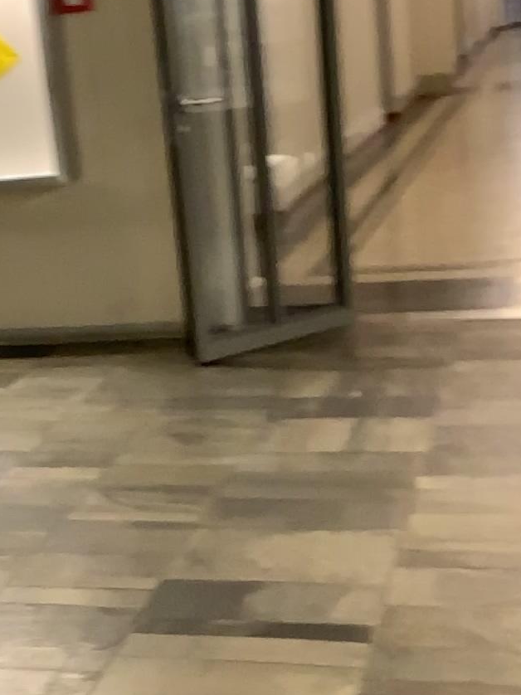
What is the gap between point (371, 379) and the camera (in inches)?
197

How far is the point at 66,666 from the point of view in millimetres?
3007

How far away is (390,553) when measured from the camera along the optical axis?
3493 millimetres

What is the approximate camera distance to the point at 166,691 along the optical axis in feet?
9.42

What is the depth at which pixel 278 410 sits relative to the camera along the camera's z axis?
15.6 feet

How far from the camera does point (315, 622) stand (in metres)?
3.14

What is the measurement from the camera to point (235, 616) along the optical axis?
3206 mm
